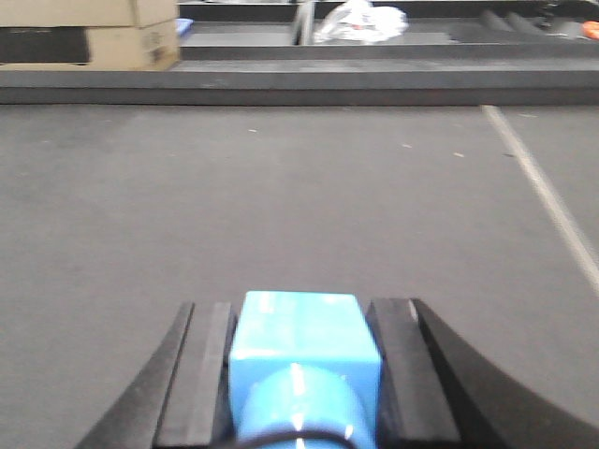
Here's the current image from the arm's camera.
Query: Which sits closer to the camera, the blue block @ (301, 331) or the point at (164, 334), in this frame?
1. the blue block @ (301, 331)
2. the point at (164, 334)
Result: 1.
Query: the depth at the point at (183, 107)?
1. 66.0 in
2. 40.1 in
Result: 2.
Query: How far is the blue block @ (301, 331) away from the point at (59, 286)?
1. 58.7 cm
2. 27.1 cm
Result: 1.
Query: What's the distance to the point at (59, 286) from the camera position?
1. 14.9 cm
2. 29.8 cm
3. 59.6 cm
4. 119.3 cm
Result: 3.
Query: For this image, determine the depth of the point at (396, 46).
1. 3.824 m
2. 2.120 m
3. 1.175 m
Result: 3.
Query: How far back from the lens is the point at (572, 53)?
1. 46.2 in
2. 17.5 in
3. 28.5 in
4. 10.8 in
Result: 1.
